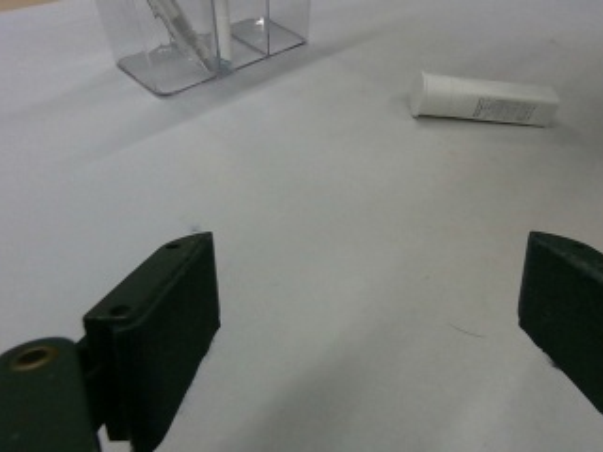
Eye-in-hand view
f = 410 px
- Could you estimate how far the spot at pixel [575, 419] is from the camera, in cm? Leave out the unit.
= 13.4
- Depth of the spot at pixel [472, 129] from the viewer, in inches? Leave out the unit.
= 9.8
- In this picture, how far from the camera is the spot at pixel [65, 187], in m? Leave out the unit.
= 0.202
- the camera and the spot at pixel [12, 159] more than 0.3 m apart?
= no
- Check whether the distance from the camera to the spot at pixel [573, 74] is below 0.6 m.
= yes
